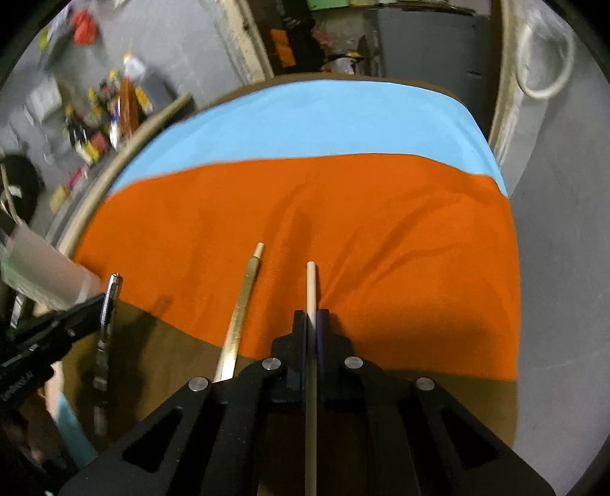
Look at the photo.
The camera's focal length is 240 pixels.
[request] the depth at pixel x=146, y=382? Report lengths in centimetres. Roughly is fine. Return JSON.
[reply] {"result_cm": 12}
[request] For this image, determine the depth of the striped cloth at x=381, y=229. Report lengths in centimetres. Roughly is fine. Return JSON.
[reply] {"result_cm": 14}
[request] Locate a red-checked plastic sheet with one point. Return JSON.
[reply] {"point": null}
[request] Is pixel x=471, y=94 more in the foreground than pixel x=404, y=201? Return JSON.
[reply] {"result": false}
